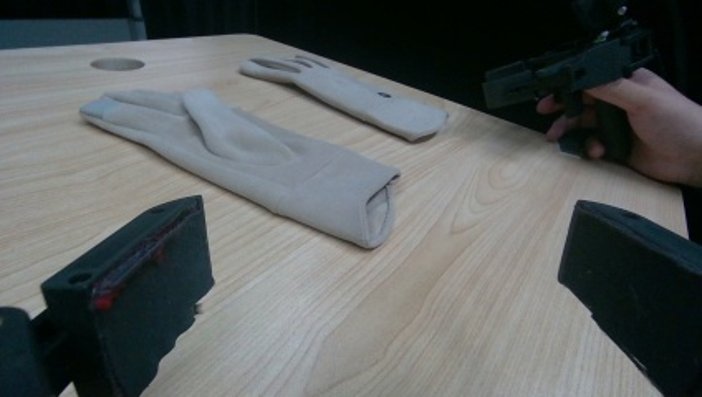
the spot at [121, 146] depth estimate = 24.8cm
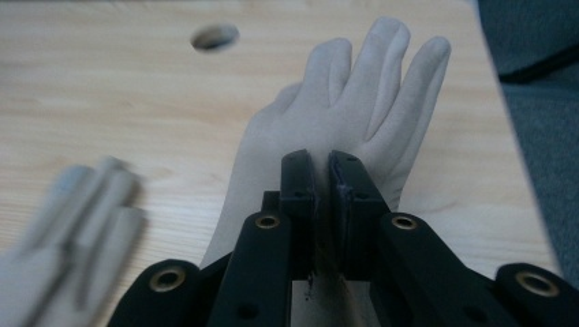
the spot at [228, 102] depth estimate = 24.4cm
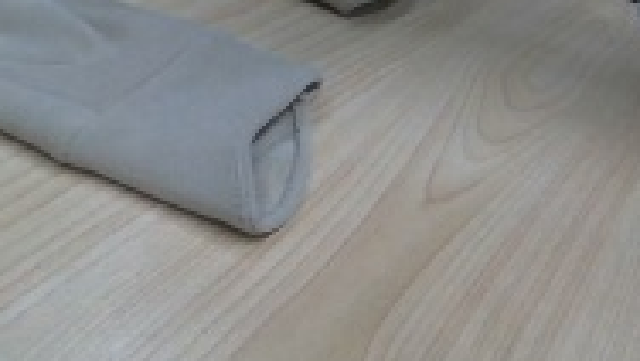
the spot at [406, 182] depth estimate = 23.2cm
